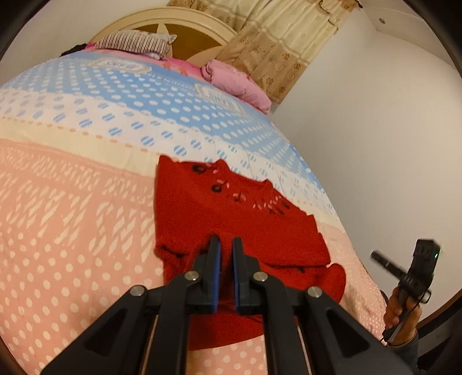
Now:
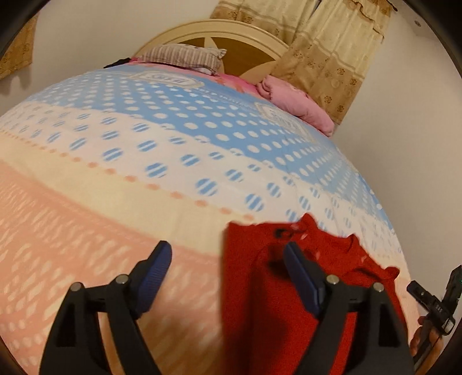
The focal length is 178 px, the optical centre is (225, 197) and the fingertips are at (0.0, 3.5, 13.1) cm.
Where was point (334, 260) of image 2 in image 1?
[244, 191]
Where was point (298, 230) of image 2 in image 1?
[210, 167]
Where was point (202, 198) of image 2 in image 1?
[145, 147]
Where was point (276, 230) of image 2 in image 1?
[193, 166]
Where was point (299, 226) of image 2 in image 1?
[211, 165]
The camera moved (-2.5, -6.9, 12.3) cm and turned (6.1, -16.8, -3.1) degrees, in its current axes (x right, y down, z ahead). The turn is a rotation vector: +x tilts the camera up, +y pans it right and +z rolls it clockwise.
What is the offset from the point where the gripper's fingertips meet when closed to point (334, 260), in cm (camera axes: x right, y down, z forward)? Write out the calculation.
Same point in image 1: (244, 191)
Lens distortion: too large to triangulate
Depth ≈ 22.2 cm
Right of the camera ≈ 16.7 cm
Down from the camera ≈ 9.7 cm
Offset = (right, down, depth) - fingertips = (16.7, 9.7, 22.2) - (0.0, 3.5, 13.1) = (16.7, 6.2, 9.1) cm
Would the fingertips close on that exact spot? no
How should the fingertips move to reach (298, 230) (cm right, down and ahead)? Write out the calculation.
Same point in image 1: (210, 167)
Lens distortion: too large to triangulate
Depth ≈ 23.9 cm
Right of the camera ≈ 10.6 cm
Down from the camera ≈ 4.8 cm
Offset = (right, down, depth) - fingertips = (10.6, 4.8, 23.9) - (0.0, 3.5, 13.1) = (10.6, 1.3, 10.8) cm
Would the fingertips close on that exact spot? no
